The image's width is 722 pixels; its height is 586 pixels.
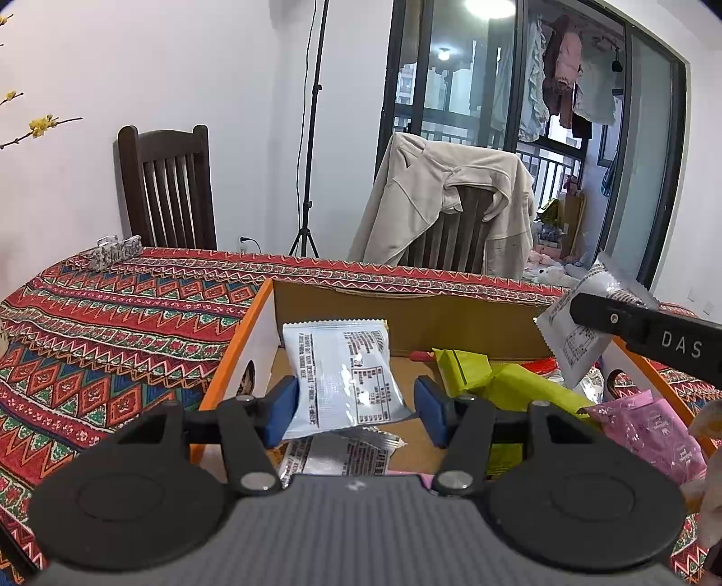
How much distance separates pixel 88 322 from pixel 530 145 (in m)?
4.009

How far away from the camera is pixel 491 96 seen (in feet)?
5.282

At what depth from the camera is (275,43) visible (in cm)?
130.7

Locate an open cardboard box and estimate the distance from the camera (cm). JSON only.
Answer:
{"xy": [406, 311], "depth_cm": 29.9}

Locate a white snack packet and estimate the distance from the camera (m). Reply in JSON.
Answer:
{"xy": [343, 379], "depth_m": 0.154}

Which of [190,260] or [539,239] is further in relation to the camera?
[539,239]

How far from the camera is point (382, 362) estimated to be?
163mm

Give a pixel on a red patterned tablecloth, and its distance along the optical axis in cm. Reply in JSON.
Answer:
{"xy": [112, 324], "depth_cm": 30.6}

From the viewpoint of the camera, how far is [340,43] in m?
1.308

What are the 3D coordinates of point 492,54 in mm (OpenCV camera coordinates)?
(790, -1448, 1480)

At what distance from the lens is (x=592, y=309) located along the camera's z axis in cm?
15.4

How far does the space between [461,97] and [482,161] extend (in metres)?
1.017

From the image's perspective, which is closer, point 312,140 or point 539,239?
point 312,140

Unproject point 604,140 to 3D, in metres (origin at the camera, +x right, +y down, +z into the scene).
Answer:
(2.647, -1.714, 2.596)

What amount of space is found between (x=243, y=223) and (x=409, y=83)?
118.0cm

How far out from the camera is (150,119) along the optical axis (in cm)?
61.5

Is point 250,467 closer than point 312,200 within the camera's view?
Yes

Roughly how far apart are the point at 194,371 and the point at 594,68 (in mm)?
3364

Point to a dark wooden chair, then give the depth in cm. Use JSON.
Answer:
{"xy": [168, 189], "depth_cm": 73.9}

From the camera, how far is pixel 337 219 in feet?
5.598

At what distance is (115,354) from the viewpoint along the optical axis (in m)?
0.264

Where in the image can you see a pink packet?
(649, 432)
